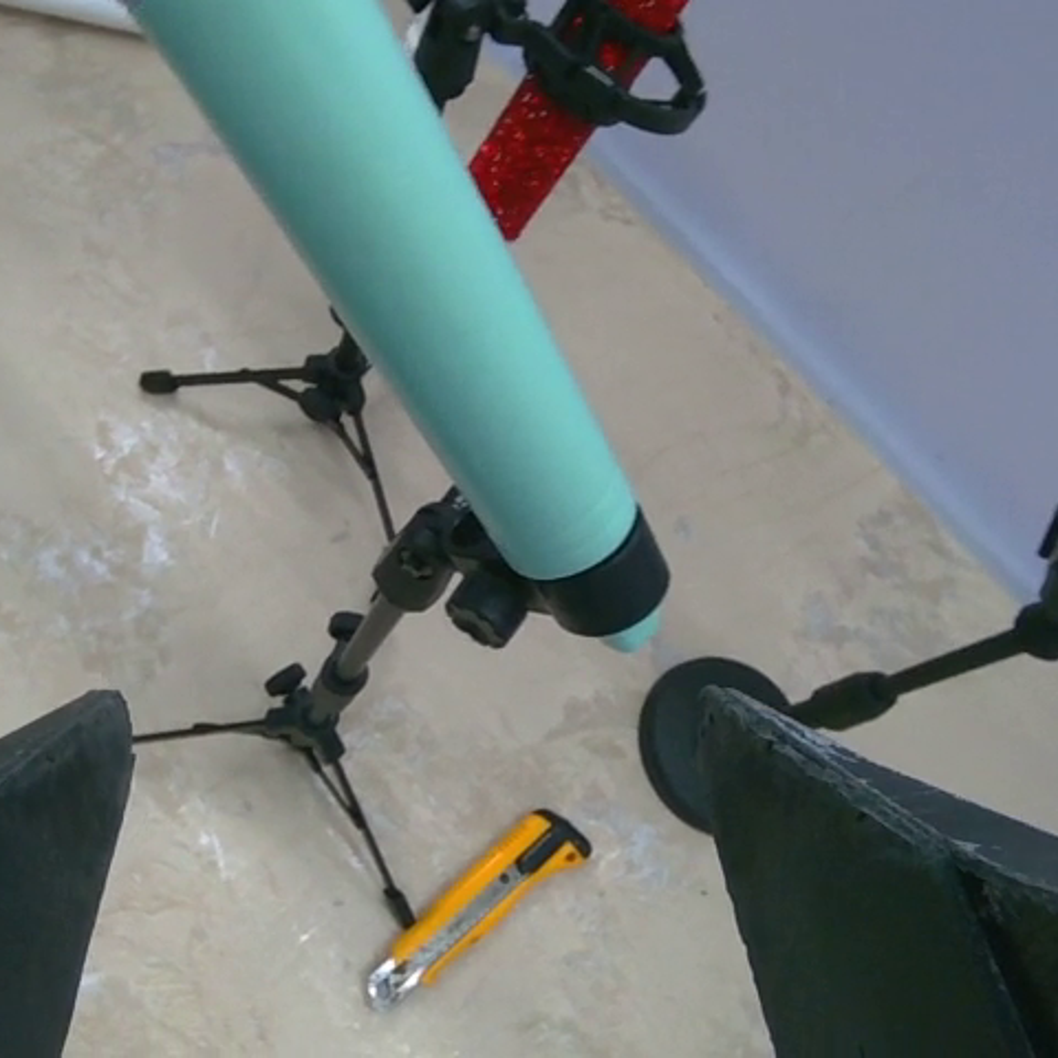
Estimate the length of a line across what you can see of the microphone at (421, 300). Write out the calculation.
True span ≈ 3.1 cm
Edge pixels: (360, 342), (504, 244)
Apparent span = √((504 − 360)² + (342 − 244)²) = 174 px
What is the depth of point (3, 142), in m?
0.62
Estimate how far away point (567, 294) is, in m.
0.70
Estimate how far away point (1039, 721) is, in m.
0.67
